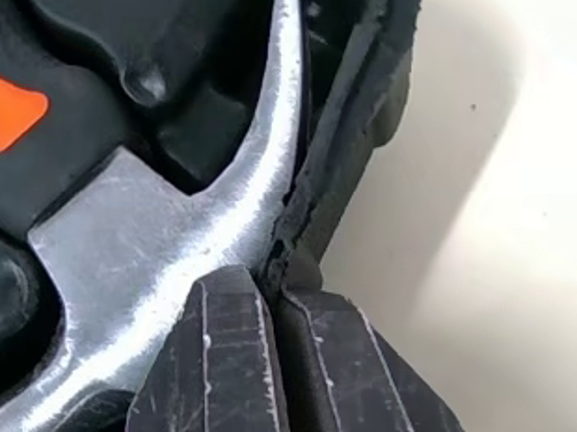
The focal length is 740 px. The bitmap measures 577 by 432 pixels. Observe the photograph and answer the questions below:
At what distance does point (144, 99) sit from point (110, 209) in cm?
1.8

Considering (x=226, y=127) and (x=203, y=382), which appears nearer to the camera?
(x=203, y=382)

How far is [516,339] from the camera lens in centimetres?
12.0

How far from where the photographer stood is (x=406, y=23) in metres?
0.100

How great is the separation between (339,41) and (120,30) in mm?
32

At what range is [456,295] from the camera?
0.125 m

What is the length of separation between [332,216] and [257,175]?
35mm

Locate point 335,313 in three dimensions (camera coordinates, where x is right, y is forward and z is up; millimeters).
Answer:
(5, 78, -10)

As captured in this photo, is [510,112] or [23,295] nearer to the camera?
[23,295]

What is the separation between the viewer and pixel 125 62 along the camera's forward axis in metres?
0.107

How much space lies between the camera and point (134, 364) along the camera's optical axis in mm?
92

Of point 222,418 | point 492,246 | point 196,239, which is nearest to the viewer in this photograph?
point 222,418

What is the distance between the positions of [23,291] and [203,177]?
3.0cm

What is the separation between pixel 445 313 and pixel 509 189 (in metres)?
0.024

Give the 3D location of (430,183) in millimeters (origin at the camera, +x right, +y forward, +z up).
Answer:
(25, 134, 6)

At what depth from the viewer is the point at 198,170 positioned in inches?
4.23

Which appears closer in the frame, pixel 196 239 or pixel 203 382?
pixel 203 382

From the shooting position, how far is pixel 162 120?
0.359 ft

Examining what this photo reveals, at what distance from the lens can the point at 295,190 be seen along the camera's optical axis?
0.098m

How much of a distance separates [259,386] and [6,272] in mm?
52

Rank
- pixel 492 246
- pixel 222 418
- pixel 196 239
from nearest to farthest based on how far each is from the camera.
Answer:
1. pixel 222 418
2. pixel 196 239
3. pixel 492 246

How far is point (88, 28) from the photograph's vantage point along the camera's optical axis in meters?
0.110

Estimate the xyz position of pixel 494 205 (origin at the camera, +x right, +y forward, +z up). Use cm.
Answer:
(3.5, 13.0, 0.2)
